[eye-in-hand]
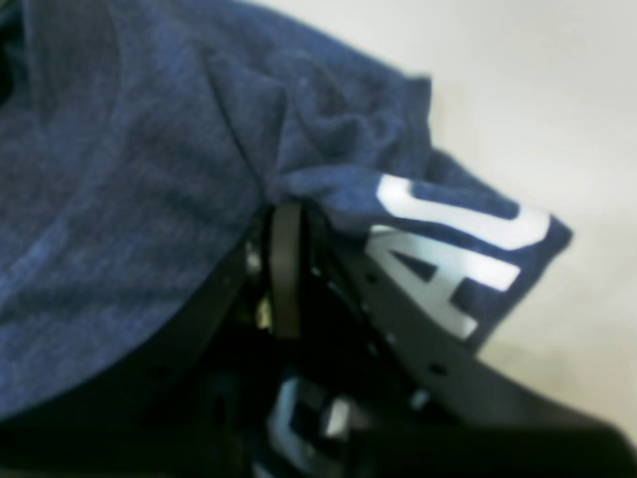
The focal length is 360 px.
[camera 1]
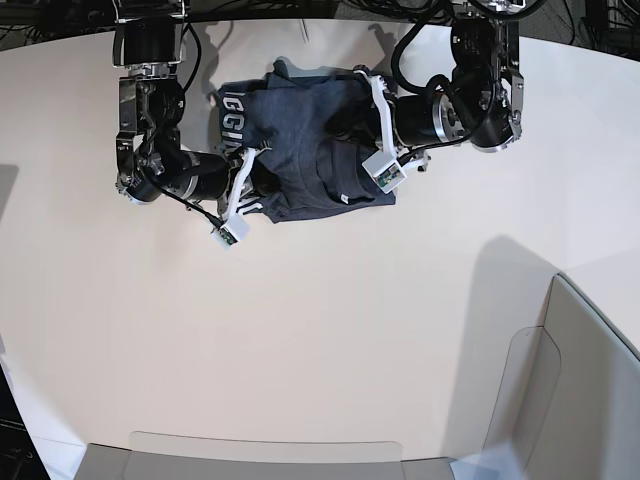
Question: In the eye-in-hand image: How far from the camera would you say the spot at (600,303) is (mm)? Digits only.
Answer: 97

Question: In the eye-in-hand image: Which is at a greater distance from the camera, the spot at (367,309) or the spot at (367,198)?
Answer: spot at (367,198)

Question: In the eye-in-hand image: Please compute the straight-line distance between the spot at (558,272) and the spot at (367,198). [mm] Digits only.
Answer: 57

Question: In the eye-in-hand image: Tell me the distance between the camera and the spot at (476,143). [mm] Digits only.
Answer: 108

